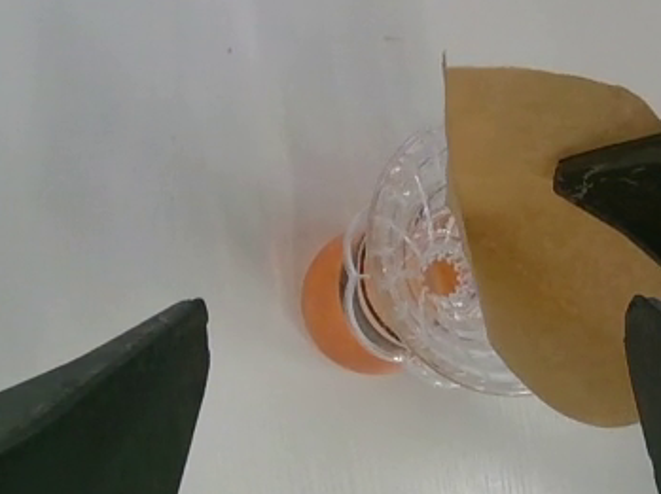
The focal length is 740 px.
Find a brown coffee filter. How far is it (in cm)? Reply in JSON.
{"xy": [559, 277], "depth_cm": 23.1}
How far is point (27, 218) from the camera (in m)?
0.411
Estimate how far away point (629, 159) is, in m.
0.215
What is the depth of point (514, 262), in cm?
22.5
